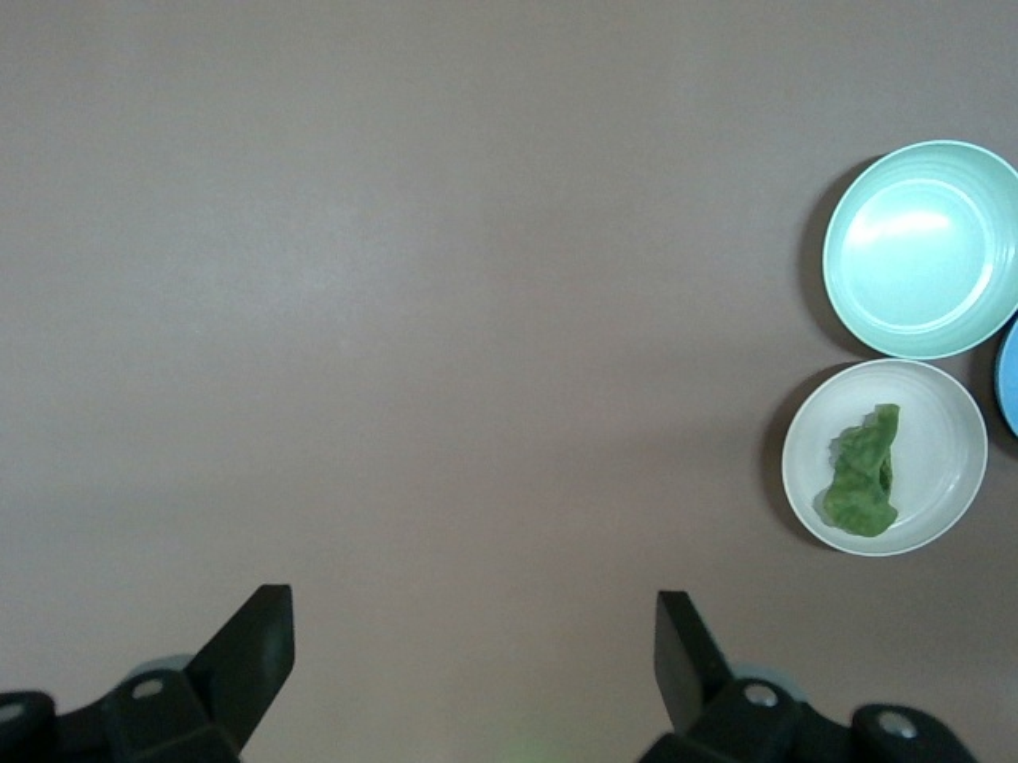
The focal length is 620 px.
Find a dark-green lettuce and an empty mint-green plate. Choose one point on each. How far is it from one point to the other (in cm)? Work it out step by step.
Dark-green lettuce: at (862, 472), depth ≈ 58.5 cm
Empty mint-green plate: at (924, 247), depth ≈ 58.0 cm
Difference across the image ≈ 22.2 cm
Depth difference = 58.5 - 58.0 = 0.5 cm
Distance = sqrt(difference across the image^2 + depth difference^2) = sqrt(22.2^2 + 0.5^2) = 22.2 cm
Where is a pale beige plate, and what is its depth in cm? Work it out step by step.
Position in the image: (947, 420)
Edges: (781, 457), (986, 457)
Apparent size = 986 - 781 = 205 px
Physical size ≈ 19.8 cm
Depth = focal length * physical size / apparent size = 620 * 19.8 / 205 = 59.9 cm
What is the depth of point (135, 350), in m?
0.608
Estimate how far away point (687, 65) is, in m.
0.565
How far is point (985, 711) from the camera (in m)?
0.656
